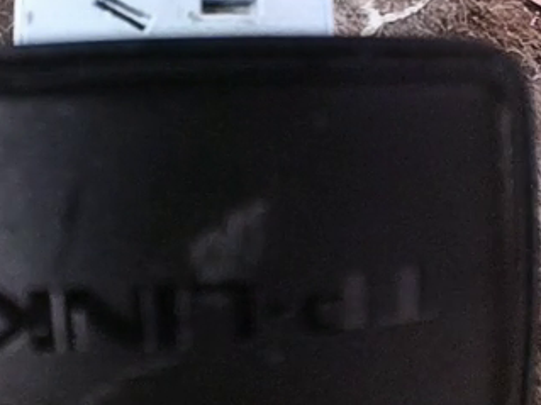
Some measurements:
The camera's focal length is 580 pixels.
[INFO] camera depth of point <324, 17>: 3.0 in
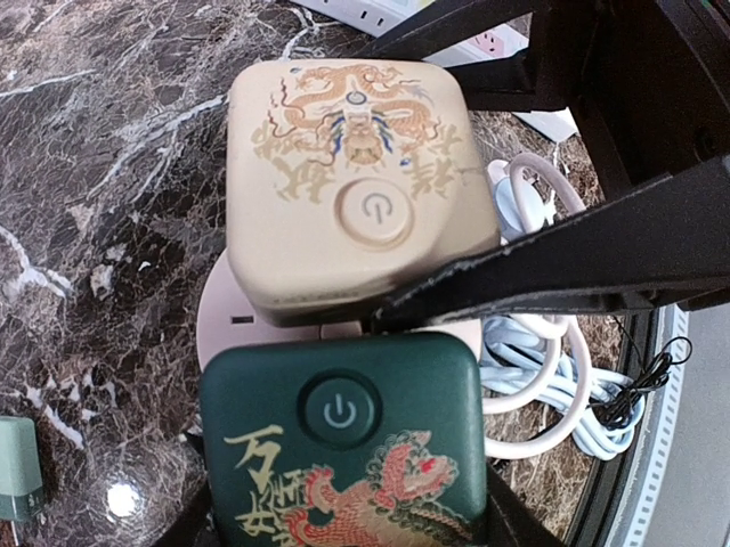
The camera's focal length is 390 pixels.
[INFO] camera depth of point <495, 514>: 2.6 in
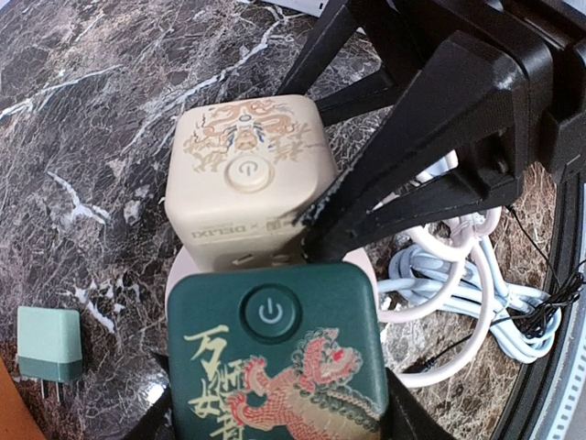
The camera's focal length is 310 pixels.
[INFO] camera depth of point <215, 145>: 3.9 in
